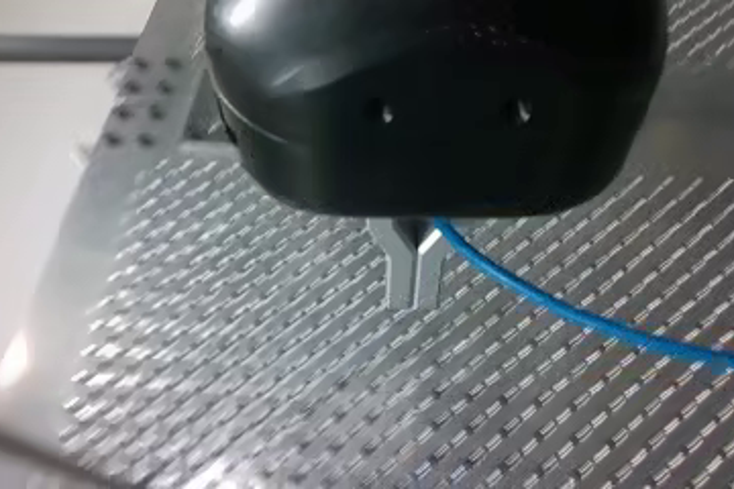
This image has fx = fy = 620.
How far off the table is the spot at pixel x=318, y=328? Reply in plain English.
It's 0.0 in up.

